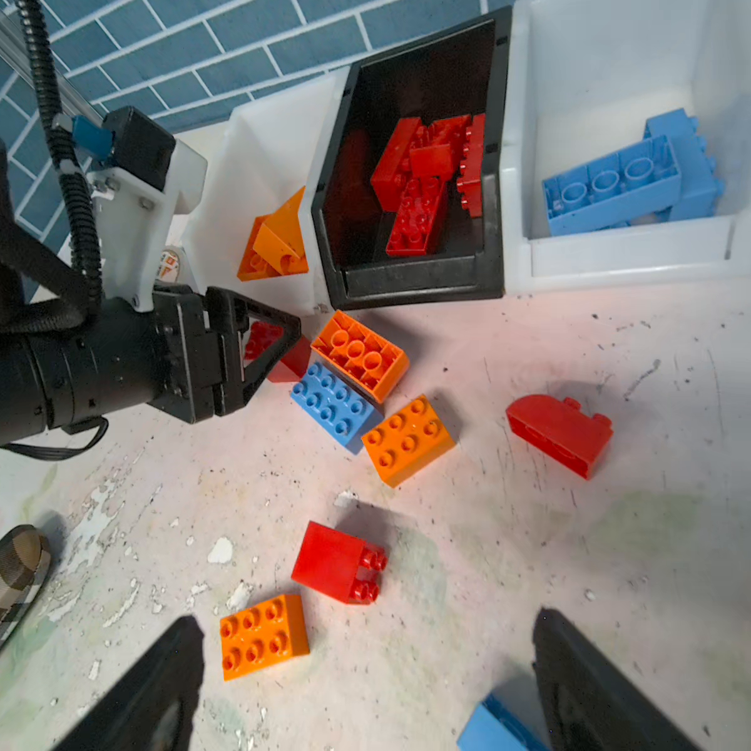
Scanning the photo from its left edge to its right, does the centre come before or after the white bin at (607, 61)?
before
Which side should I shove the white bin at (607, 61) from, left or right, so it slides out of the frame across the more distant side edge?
right
